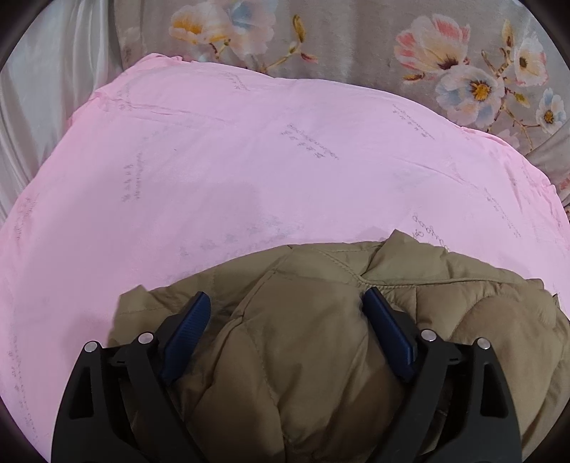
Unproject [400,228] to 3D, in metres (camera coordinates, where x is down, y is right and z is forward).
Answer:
(-0.004, 0.109, 0.188)

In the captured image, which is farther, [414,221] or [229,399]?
[414,221]

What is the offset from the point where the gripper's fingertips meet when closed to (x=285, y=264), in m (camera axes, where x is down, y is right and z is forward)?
(-0.015, 0.001, 0.002)

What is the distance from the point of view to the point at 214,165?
21.4cm

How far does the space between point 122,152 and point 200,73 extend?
24.6 centimetres

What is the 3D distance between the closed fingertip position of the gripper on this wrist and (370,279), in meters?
0.056

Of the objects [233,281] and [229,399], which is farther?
[233,281]

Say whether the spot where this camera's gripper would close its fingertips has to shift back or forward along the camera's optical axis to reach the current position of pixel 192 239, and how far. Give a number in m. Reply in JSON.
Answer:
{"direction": "forward", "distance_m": 0.029}

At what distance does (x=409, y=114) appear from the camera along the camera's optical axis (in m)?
0.335

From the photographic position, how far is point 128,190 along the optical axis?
0.181 meters

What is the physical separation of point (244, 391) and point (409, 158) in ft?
1.044

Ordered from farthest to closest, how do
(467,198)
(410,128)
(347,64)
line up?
(347,64) > (410,128) > (467,198)

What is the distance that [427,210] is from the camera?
0.676 feet

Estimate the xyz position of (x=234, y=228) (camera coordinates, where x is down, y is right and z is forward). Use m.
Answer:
(-0.003, -0.040, 0.171)

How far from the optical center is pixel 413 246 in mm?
146

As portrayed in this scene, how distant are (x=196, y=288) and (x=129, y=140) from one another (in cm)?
24.0

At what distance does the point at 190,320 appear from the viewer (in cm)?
8.9

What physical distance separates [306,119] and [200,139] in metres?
0.159

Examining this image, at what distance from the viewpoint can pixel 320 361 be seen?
8.6cm

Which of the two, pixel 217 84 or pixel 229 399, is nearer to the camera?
pixel 229 399

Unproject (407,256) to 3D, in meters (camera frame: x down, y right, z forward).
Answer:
(0.018, 0.088, 0.140)

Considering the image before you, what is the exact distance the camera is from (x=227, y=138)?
0.802 ft

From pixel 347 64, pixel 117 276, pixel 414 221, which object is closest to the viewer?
pixel 117 276

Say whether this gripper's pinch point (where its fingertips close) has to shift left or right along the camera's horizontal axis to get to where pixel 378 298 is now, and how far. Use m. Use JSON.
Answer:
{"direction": "right", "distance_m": 0.049}

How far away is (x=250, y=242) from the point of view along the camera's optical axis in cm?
16.4

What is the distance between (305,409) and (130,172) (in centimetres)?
26.3

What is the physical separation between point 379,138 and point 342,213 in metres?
0.173
